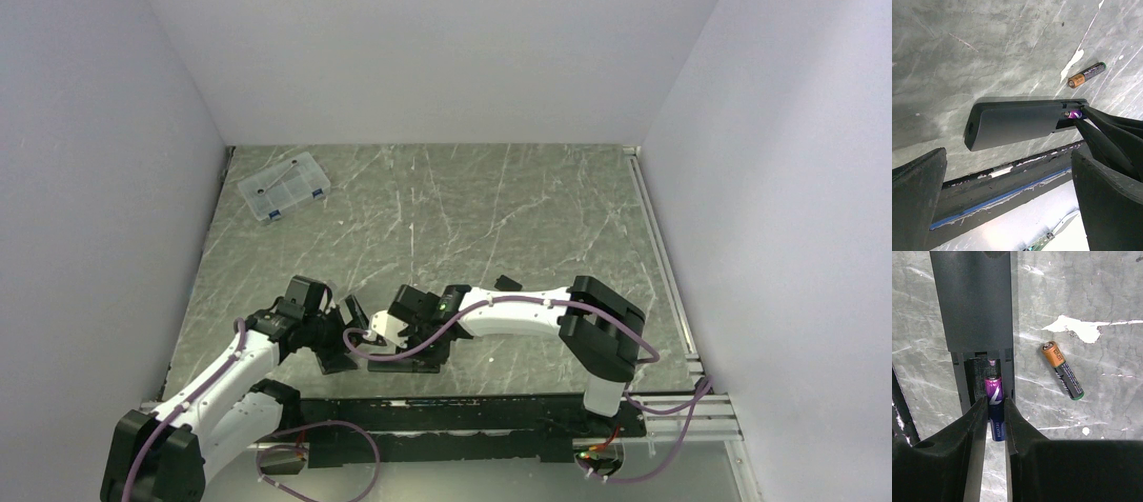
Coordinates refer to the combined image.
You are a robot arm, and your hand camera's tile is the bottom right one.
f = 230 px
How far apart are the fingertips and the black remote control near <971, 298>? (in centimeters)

6.8 cm.

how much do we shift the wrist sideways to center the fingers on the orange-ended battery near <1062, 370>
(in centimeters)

4.1 cm to the right.

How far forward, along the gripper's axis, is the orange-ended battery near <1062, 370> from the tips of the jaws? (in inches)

0.4 in.

